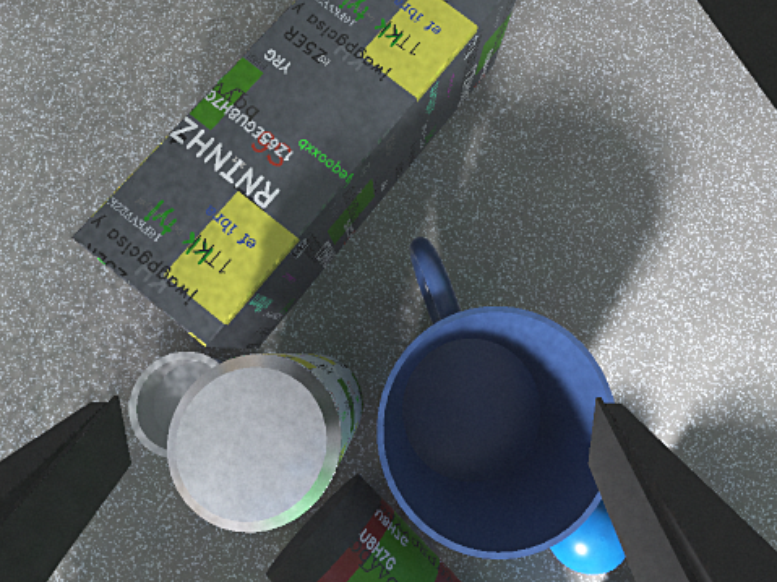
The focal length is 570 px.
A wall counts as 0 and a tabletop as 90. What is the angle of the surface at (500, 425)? approx. 90°
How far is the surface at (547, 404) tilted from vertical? approx. 8°
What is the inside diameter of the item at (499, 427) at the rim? approx. 0.092m
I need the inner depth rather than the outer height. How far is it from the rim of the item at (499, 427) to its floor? approx. 0.081m
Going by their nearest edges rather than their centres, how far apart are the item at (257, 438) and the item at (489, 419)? approx. 0.010m
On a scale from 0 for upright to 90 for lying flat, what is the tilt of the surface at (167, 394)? approx. 90°
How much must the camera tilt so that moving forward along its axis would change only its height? approx. 6°
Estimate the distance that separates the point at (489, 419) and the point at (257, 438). approx. 0.161m
